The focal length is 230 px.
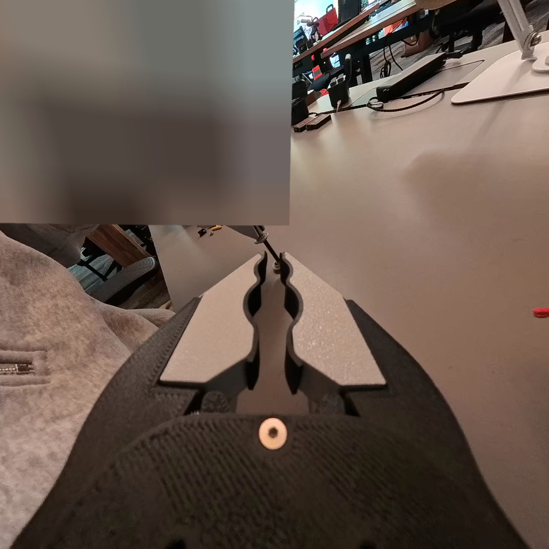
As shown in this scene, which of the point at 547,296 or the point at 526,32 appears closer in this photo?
the point at 547,296

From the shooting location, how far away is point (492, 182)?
221 mm

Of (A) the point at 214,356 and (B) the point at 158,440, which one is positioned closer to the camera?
(B) the point at 158,440

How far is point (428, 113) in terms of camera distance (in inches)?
14.85

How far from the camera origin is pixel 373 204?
27.9cm

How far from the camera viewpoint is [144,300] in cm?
191.0

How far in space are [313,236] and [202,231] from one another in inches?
9.90

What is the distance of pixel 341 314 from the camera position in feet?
0.28

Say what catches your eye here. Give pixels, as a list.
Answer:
- thin black axle (268, 246)
- black cable (407, 107)

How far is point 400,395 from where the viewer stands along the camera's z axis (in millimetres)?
61

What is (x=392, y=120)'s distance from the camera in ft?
1.39

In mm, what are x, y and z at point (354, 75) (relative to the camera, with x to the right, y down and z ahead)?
(781, -1931, 2234)

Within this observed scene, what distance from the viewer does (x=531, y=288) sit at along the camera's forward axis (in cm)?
14.8

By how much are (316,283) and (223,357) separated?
0.05 meters

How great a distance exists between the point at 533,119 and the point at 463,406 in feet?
1.09

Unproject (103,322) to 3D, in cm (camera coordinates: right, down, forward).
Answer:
(-15.6, 4.4, 21.0)

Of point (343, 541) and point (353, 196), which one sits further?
point (353, 196)

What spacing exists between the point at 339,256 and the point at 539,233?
14.7 cm
